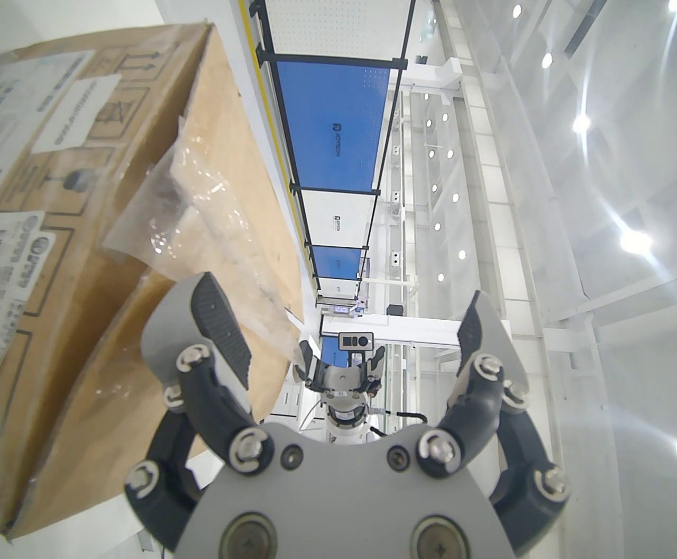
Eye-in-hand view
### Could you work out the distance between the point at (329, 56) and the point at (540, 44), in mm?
~4973 mm

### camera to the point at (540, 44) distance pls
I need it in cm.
~406 cm

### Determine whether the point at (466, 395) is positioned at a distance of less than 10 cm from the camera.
yes

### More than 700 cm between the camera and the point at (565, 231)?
no

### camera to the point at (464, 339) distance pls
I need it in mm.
~108 mm

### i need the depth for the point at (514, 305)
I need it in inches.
~177 in

